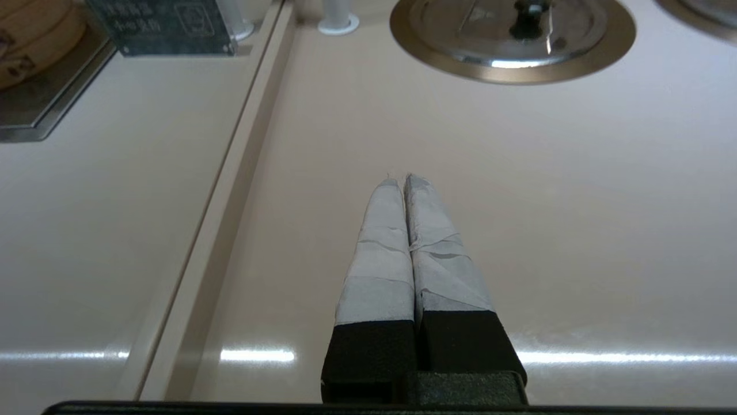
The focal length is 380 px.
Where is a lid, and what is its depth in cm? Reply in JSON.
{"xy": [478, 28], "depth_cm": 46.3}
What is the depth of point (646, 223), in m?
0.279
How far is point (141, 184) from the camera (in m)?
0.345
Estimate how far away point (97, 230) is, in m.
0.314
